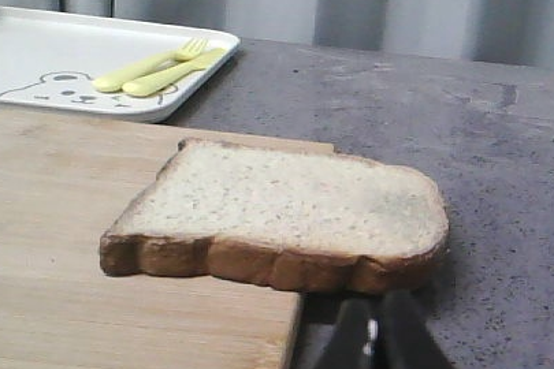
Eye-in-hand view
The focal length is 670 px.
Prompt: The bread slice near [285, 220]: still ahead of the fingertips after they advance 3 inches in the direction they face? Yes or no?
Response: yes

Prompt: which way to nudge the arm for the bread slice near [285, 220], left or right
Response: I'm going with left.

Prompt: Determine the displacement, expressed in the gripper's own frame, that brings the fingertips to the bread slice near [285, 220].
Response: The gripper should go 1.6 inches left, 2.1 inches down and 6.4 inches forward.

